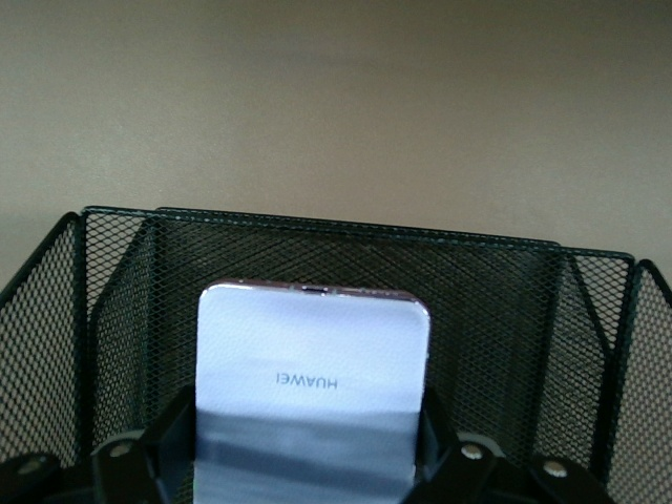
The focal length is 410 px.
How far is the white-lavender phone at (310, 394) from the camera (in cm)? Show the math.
Actual size ~ 7.3 cm
Opposite edges: (195, 392), (422, 396)
Size in pixels = sqrt((422 - 195)**2 + (396 - 392)**2) = 227 px
Depth = focal length * actual size / size in pixels = 410 * 7.3 / 227 = 13.2 cm
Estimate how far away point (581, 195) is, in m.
0.239
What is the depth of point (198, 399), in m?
0.132
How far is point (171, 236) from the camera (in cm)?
23.8
